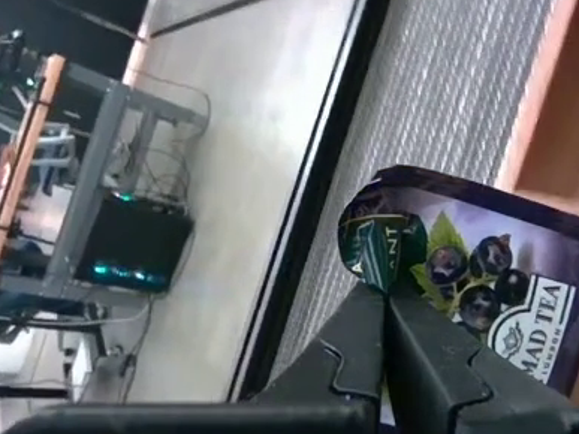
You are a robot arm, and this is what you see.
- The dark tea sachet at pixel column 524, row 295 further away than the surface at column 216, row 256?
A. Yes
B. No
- B. No
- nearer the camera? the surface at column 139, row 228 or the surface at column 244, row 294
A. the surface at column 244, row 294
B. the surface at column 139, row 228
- A. the surface at column 244, row 294
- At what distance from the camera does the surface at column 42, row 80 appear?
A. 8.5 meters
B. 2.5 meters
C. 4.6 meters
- B. 2.5 meters
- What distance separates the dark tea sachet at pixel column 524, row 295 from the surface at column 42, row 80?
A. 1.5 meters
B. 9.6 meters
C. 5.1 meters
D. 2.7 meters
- D. 2.7 meters
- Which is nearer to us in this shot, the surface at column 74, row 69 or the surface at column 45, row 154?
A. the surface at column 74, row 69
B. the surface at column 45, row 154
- A. the surface at column 74, row 69
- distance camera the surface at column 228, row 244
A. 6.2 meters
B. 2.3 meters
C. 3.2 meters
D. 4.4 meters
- B. 2.3 meters
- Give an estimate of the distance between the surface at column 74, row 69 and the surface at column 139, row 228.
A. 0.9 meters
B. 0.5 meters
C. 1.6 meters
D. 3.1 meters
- A. 0.9 meters
